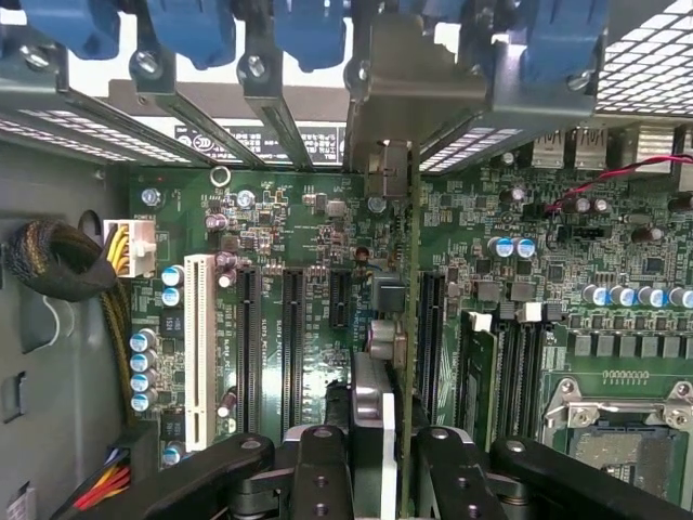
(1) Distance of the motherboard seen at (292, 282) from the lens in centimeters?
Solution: 18.5 centimeters
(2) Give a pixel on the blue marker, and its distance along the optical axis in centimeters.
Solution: no blue marker in view
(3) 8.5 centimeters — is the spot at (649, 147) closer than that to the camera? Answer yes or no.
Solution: no
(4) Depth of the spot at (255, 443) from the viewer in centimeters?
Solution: 9.8 centimeters
